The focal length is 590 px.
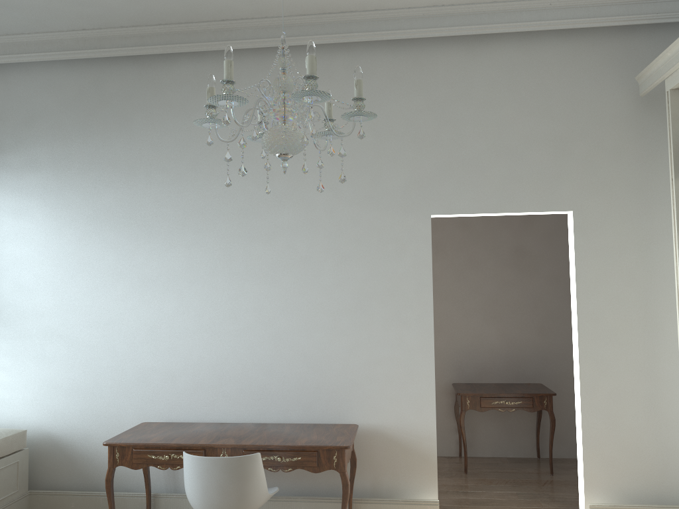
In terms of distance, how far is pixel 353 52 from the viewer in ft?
13.1

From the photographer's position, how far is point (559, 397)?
526 cm

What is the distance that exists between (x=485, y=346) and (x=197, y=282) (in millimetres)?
2740

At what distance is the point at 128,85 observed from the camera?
417 centimetres

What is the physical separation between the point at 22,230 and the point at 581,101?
394 centimetres

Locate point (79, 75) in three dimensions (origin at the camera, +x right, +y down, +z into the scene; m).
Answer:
(-1.86, -1.28, 4.21)

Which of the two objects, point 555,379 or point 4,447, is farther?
point 555,379

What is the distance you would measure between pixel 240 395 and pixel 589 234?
2.51 metres

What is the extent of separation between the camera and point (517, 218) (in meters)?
5.40

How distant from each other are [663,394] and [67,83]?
14.8ft

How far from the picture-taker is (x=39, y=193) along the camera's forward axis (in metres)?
4.19

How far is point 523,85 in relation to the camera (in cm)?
386

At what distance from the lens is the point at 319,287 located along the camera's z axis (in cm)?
393

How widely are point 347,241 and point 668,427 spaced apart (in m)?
2.31

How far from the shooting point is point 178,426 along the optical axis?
3757 millimetres

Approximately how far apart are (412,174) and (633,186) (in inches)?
55.1

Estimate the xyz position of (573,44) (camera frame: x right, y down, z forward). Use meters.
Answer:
(1.53, -1.38, 3.84)

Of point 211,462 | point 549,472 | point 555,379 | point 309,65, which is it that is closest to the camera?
point 309,65

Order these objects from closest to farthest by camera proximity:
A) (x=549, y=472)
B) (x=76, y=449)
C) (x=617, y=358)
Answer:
(x=617, y=358) < (x=76, y=449) < (x=549, y=472)

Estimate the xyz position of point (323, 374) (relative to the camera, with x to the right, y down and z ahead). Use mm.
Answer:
(-103, 796, 3887)

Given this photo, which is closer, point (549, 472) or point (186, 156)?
point (186, 156)

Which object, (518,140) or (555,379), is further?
(555,379)

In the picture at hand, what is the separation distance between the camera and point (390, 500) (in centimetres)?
370
